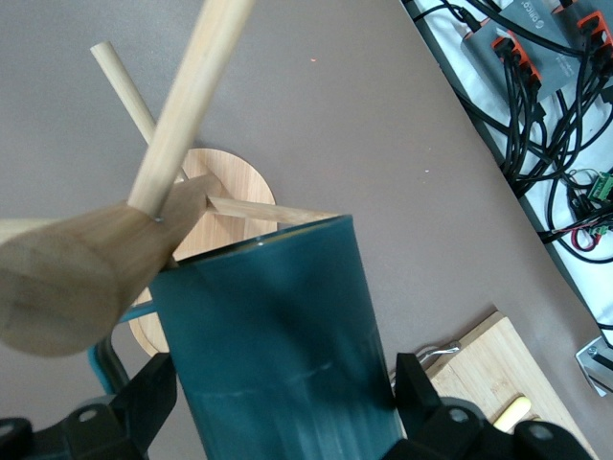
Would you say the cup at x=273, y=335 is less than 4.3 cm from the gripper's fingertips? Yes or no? no
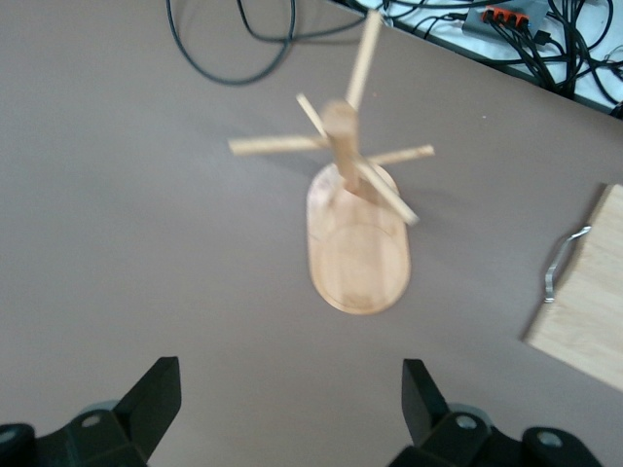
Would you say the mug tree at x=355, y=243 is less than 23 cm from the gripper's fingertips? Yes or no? no
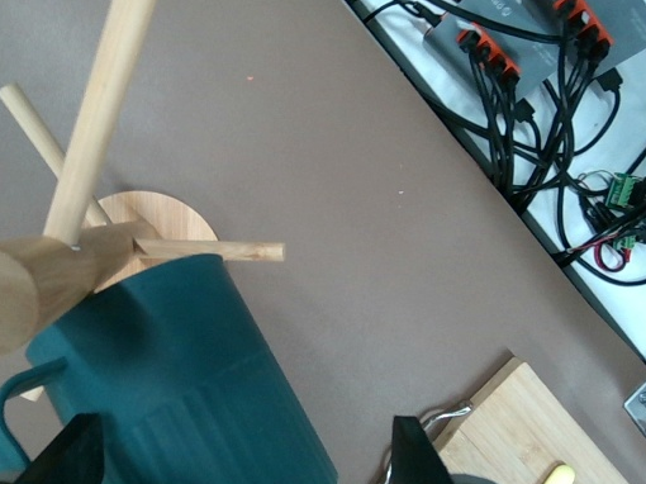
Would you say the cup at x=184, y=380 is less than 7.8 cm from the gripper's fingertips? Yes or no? yes
